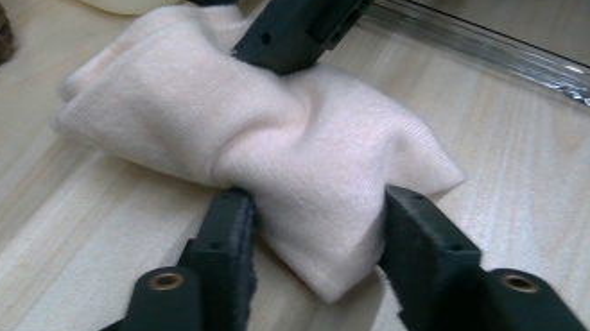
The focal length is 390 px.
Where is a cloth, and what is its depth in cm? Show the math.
Position in the image: (298, 136)
Edge pixels: (112, 44), (382, 214)
Size in the image = √((382 - 112)² + (214 - 44)²) = 319 px
True size ≈ 7.3 cm
Depth = focal length × true size / size in the image = 390 × 7.3 / 319 = 8.9 cm
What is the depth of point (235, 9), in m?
0.11
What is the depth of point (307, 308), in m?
0.11
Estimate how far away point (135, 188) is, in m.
0.12
